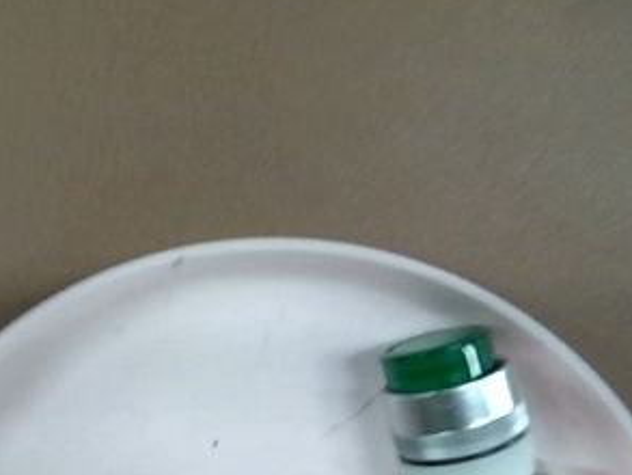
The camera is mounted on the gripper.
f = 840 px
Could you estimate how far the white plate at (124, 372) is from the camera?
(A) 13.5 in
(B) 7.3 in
B
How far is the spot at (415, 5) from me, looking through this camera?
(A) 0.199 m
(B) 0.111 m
A
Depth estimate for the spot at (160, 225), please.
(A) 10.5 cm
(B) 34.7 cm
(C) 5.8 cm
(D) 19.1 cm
D
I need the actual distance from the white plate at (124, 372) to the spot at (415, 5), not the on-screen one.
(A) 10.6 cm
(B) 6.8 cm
A
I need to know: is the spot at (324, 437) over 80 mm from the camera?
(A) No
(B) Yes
B
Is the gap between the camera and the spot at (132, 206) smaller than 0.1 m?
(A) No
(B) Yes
A
